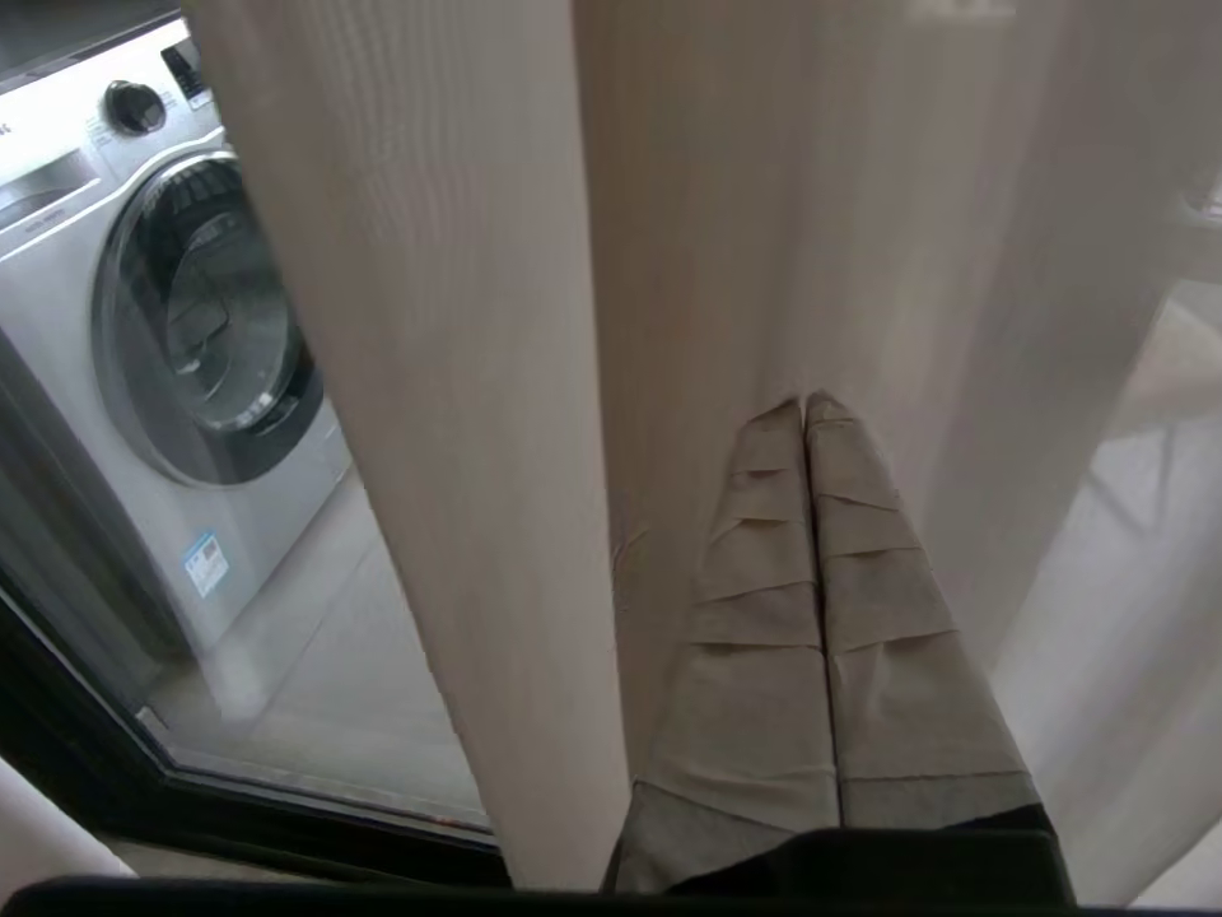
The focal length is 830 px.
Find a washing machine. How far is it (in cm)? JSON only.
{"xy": [83, 205], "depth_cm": 93.4}
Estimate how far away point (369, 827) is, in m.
1.049
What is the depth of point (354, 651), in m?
1.311
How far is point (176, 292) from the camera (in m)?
1.067
